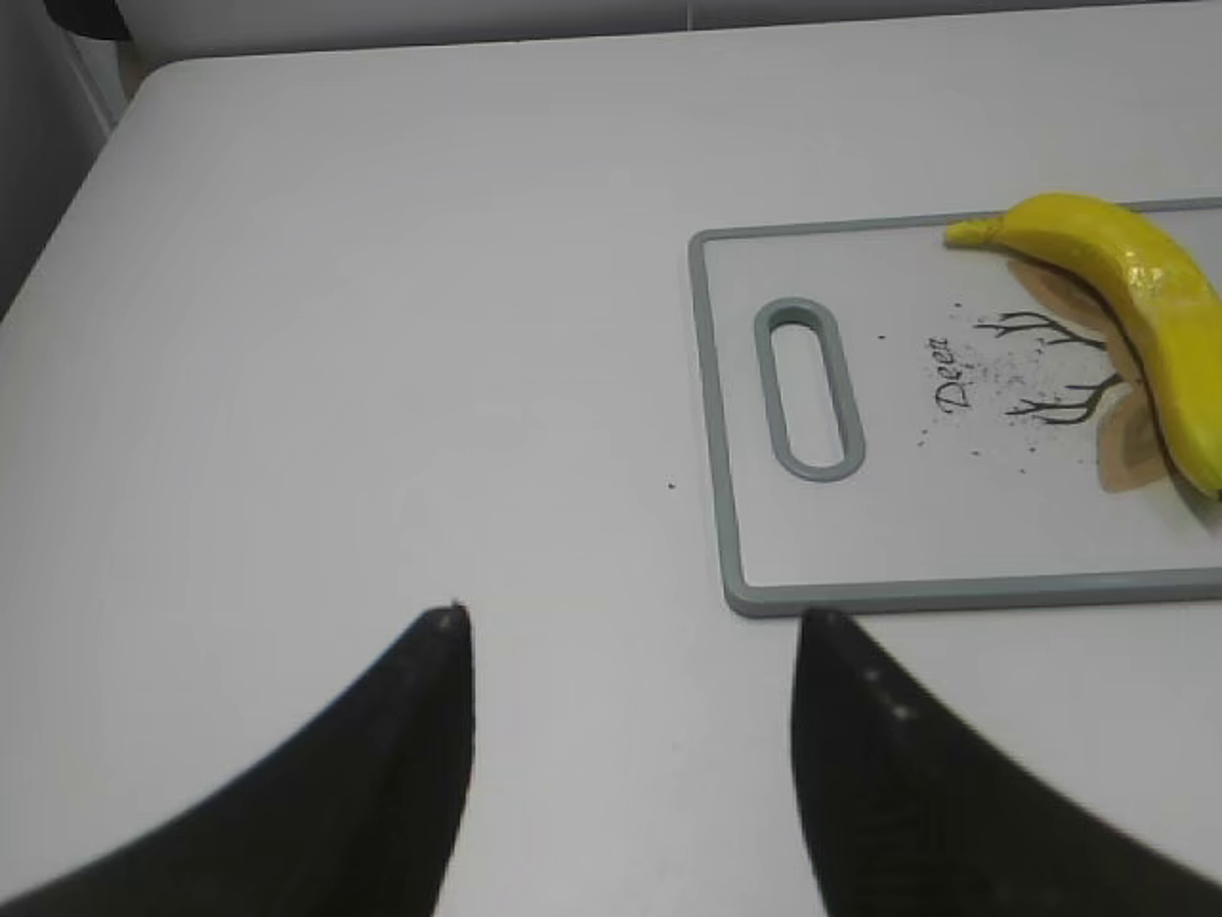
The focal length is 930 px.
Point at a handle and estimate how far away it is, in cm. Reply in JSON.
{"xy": [791, 310], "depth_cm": 46.4}
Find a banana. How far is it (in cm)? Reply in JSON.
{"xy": [1165, 304], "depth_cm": 41.3}
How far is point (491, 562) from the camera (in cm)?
39.1
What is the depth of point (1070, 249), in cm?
45.1
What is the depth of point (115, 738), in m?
0.352
